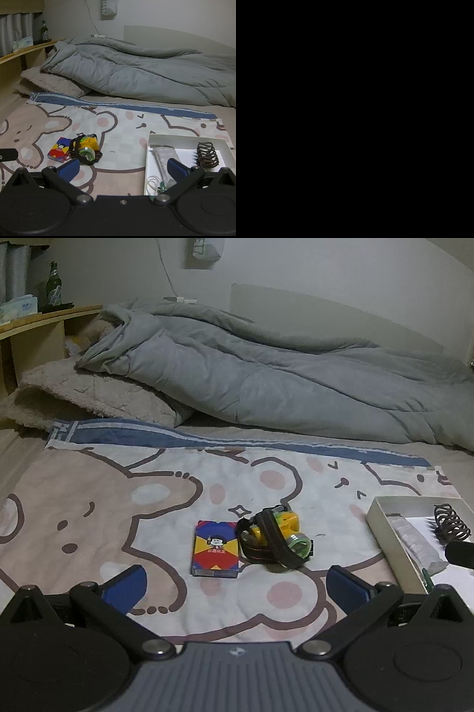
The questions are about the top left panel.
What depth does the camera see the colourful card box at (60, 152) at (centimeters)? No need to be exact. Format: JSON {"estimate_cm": 38}
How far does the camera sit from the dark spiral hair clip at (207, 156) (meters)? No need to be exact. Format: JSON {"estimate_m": 0.29}
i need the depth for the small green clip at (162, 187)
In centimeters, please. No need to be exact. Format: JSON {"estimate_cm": 26}
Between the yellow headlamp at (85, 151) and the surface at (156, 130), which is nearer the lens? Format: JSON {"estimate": "yellow headlamp at (85, 151)"}
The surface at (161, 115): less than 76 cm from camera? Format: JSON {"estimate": true}
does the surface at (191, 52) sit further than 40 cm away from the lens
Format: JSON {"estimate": true}
